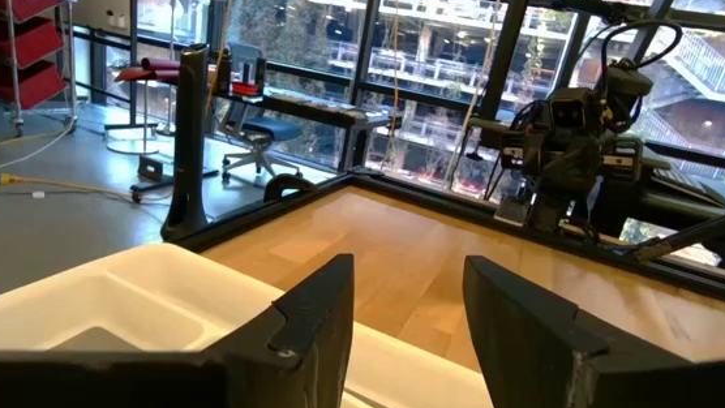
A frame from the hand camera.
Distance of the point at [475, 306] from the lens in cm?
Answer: 9cm
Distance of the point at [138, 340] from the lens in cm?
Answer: 31cm
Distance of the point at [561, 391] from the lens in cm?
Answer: 6cm
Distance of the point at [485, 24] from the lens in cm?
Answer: 321cm
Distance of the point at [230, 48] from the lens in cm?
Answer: 254cm
